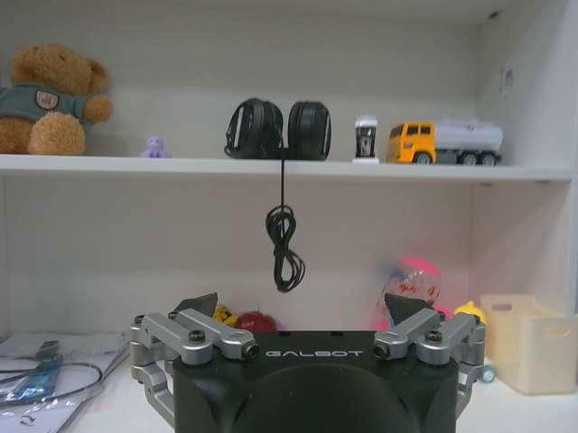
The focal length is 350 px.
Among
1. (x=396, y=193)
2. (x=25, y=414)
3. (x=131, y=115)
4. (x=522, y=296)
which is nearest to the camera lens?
(x=25, y=414)

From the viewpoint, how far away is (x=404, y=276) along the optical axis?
74.7cm

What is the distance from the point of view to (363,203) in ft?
2.460

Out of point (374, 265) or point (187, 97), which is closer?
point (187, 97)

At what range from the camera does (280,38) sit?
2.315 feet

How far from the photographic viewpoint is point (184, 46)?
0.685m

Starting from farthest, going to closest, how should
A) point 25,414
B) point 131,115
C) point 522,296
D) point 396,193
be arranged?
point 396,193
point 131,115
point 522,296
point 25,414

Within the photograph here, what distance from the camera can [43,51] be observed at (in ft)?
1.827

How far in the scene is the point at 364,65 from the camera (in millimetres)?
730

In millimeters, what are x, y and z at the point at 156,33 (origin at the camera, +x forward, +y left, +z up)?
(678, 247, 359)

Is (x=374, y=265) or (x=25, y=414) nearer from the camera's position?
(x=25, y=414)

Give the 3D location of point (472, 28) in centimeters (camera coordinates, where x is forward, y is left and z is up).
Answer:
(75.1, -40.3, 41.1)

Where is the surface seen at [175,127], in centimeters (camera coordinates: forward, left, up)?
(69.5, 21.4, 18.1)

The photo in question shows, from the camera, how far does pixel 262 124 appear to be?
0.499 m

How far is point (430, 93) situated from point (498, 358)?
1.737 feet

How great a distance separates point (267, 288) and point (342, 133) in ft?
1.171

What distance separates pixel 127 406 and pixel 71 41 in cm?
64.7

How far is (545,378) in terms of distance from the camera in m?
0.524

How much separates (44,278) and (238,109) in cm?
51.0

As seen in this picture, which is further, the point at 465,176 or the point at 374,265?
the point at 374,265

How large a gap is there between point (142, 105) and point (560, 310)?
81.5 cm

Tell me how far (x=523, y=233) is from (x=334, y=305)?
0.383 meters

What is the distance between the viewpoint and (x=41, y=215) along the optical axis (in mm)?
675
